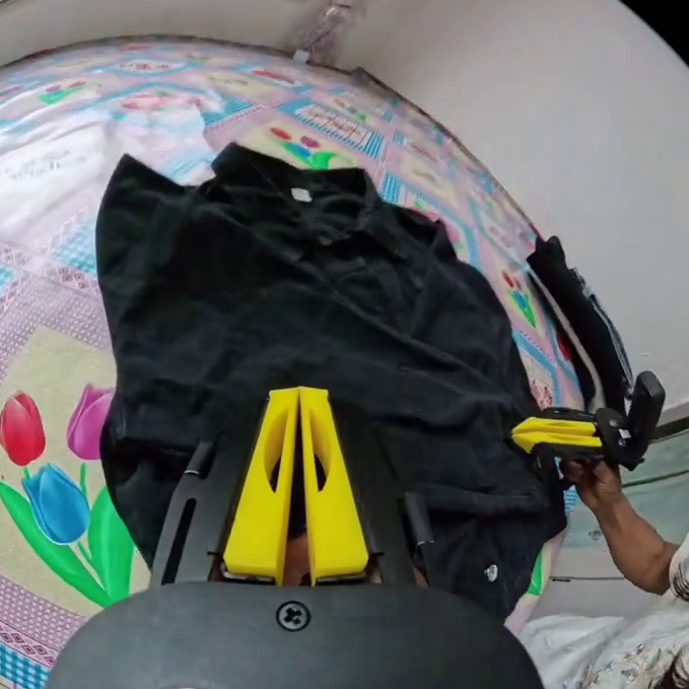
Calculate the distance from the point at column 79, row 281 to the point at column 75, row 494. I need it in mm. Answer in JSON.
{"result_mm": 171}
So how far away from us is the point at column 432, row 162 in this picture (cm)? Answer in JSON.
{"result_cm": 90.5}
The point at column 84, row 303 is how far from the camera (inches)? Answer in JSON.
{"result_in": 6.6}
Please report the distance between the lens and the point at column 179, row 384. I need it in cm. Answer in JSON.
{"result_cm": 17.3}
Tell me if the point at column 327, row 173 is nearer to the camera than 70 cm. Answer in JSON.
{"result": true}
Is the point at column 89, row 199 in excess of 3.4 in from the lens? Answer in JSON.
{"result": true}
